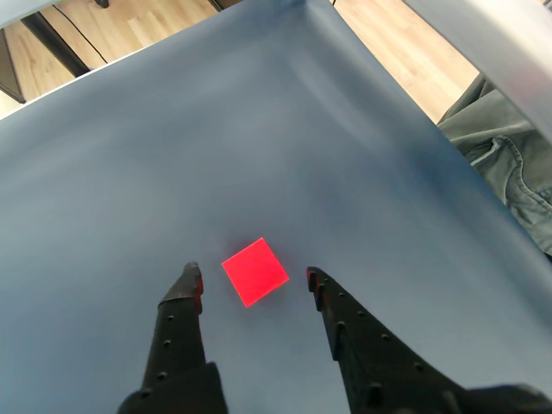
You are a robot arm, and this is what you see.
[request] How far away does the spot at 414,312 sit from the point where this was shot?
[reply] Its depth is about 15.4cm.
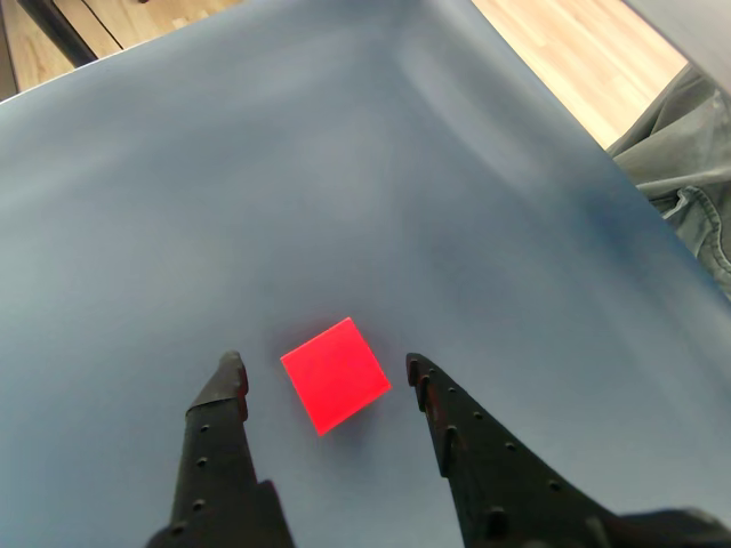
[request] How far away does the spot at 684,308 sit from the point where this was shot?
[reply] Its depth is about 16.6cm.
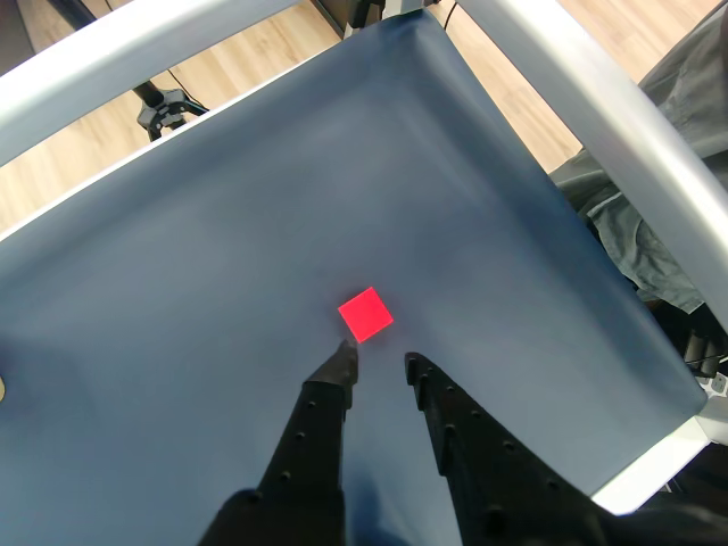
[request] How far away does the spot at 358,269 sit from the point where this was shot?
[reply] Its depth is about 18.0cm.
